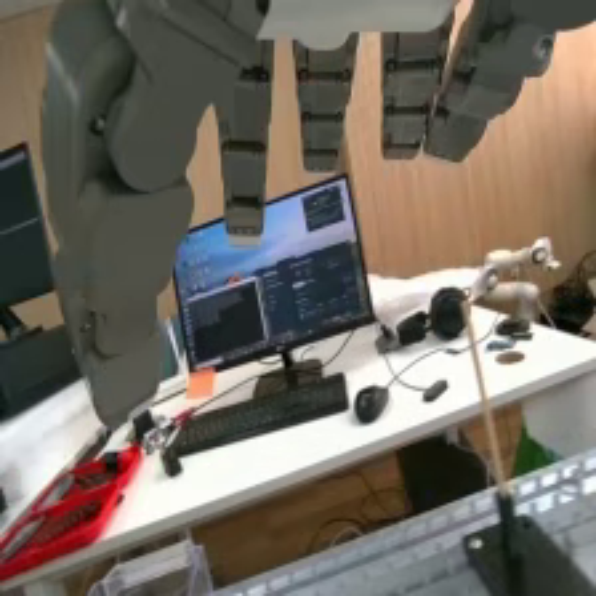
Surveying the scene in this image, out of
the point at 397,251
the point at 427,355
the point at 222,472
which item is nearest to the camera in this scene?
the point at 222,472

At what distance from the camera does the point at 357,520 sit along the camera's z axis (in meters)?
1.615

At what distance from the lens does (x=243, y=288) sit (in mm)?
1047

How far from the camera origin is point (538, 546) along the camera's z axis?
1.026 feet

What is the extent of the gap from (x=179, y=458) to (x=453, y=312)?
74.9cm

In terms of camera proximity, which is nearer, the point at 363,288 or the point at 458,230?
the point at 363,288

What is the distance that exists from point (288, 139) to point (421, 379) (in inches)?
82.97

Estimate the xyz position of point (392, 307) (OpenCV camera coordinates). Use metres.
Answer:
(0.270, 0.024, 1.089)

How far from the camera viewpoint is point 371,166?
2.542 metres

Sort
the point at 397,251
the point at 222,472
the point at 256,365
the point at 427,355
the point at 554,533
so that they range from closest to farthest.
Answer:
the point at 554,533
the point at 222,472
the point at 427,355
the point at 256,365
the point at 397,251

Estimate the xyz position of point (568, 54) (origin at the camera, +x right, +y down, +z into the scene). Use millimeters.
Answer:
(1959, -1345, 2665)

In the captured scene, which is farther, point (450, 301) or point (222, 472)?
point (450, 301)

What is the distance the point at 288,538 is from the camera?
1640 mm

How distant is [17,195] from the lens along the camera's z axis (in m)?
1.044

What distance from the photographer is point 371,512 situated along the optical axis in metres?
1.639

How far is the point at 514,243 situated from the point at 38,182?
3.520 metres

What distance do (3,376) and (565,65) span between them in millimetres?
3531

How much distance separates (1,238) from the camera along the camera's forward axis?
106.1 cm

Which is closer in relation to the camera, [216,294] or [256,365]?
[216,294]

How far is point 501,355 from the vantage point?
82.4cm

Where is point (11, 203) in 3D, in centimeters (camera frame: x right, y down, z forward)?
(-84.1, -20.4, 104.9)

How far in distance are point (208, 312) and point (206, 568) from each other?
0.749 m

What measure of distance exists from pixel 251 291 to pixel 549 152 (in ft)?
8.891
